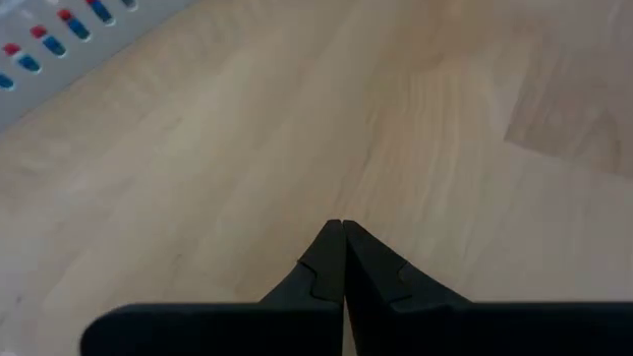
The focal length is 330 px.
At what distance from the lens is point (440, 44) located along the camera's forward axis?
0.492 feet

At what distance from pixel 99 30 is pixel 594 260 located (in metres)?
0.250

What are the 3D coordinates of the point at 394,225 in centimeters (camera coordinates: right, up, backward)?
(2.7, -1.6, -11.5)

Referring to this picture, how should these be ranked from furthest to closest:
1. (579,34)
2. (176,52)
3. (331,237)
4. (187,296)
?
(176,52)
(579,34)
(187,296)
(331,237)

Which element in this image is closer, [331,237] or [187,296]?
[331,237]

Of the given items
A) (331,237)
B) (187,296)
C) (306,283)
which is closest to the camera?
(306,283)

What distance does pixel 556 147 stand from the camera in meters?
0.119

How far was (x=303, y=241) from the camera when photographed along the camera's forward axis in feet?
0.382

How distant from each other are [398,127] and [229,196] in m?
0.073

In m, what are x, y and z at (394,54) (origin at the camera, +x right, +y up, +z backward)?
(0.036, 0.057, -0.151)

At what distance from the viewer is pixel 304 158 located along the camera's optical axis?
0.434ft

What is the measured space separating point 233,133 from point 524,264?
119mm

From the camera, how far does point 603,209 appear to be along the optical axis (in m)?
0.107

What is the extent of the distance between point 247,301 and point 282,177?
0.047 meters

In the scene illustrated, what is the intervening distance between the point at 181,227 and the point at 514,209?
12.0cm

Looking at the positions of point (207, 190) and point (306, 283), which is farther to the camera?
point (207, 190)

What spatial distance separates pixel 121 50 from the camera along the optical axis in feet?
0.590

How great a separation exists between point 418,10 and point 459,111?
6.4cm

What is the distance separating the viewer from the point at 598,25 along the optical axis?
5.58 inches

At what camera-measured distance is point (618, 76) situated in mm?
129

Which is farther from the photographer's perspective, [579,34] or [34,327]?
[579,34]

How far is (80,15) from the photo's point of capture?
0.179 m

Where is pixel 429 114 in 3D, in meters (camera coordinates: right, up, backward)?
(0.046, 0.026, -0.133)
